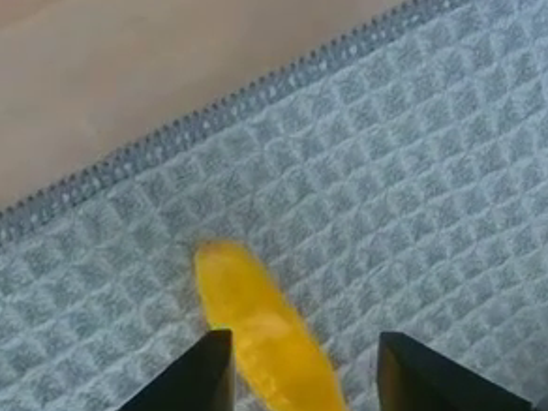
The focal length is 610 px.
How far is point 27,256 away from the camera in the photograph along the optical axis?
114mm

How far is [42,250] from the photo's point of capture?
11.5cm

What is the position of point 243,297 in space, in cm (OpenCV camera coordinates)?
(-0.6, 1.8, 11.8)

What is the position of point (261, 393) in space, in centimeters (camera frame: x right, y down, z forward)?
(-0.2, 3.8, 12.0)

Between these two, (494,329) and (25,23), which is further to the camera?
(494,329)

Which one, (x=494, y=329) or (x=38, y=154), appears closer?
(x=38, y=154)

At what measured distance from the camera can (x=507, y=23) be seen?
0.439 ft

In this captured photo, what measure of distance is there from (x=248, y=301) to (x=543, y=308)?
72 millimetres

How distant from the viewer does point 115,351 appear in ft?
0.39

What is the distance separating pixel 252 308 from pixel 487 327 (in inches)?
2.28

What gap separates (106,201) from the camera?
0.12m

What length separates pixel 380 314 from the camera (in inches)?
5.23

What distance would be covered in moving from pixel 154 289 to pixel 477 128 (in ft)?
0.25

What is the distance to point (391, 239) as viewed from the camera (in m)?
0.13

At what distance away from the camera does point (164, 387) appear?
0.08 metres

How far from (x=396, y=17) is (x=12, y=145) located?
0.08m

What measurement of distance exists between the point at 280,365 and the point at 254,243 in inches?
1.00

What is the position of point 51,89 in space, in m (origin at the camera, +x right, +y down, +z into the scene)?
(-0.043, -0.022, 0.119)

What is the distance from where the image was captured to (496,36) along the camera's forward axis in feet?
0.44
